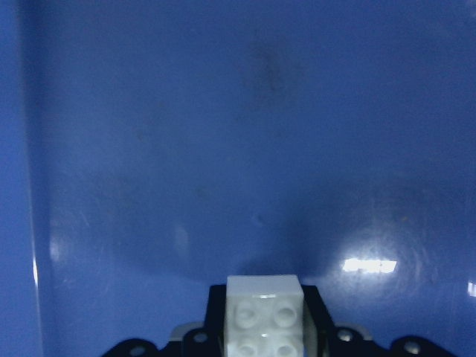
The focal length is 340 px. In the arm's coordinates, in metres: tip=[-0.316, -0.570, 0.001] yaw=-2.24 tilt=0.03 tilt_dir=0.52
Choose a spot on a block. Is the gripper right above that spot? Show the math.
Block: at (263, 316)
Going straight down, the gripper lands at: (266, 303)
Error right in the image: about -0.001 m
Error up in the image: about 0.002 m
Image right, in the arm's axes = (cos(yaw), sin(yaw)) = (cos(-2.24), sin(-2.24)) = (-0.620, -0.784)
Image up, in the arm's axes = (-sin(yaw), cos(yaw)) = (0.784, -0.620)
Move = error right * image right + error up * image up = -0.001 * (-0.620, -0.784) + 0.002 * (0.784, -0.620) = (0.002, 0.000) m
Goal = tip + move = (-0.316, -0.570) + (0.002, 0.000) = (-0.314, -0.570) m
Distance to move = sqrt(0.002^2 + 0.000^2) = 0.002 m
Lined up (within 0.02 m)? 0.002 < 0.02, so yes
